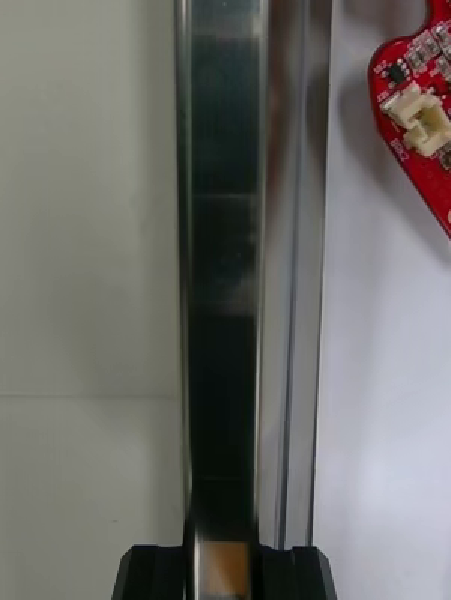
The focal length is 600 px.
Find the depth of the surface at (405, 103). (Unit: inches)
It's about 3.2 inches away.

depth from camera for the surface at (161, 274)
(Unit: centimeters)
Somewhere near 10.9 centimeters.

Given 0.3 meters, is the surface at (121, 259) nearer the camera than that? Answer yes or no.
yes

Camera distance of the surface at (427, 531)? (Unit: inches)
Roughly 4.9 inches.

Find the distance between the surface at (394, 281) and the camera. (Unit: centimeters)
Roughly 10.6 centimeters from the viewpoint.

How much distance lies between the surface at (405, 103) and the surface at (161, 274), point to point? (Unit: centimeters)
It comes to 5.1 centimeters.

